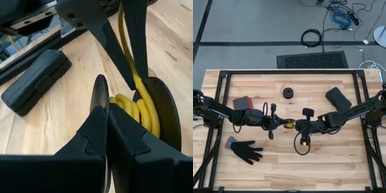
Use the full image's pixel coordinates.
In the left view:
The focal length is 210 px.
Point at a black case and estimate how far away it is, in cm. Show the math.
Position in the image: (35, 81)
Edges: (10, 108), (63, 53)
Span in the image = sqrt((63 - 10)^2 + (108 - 53)^2) = 76 px
Physical span: about 15.3 cm
Distance from the camera = focal length * physical span / span in the image = 210 * 15.3 / 76 = 42.3 cm
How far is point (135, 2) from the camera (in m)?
0.140
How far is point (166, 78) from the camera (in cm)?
28.5
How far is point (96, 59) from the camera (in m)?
0.422
